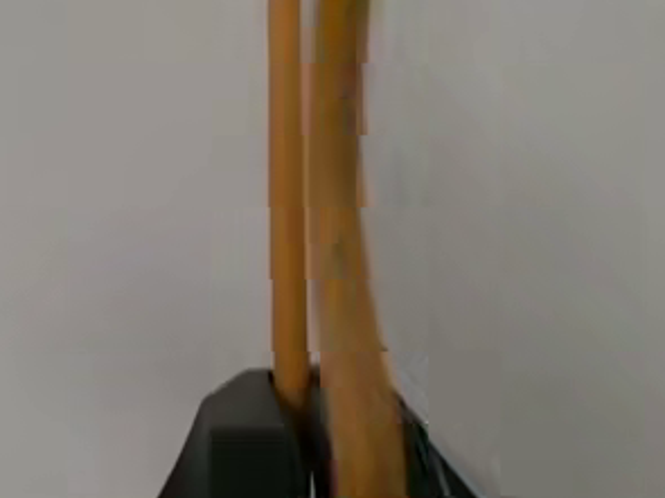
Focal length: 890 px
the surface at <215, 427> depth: 74 mm
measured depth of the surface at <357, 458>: 70 mm
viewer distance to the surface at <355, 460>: 70 mm
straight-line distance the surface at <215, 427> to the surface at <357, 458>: 12 mm
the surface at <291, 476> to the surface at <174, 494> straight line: 10 mm
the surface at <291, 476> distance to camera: 70 mm
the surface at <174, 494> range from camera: 70 mm
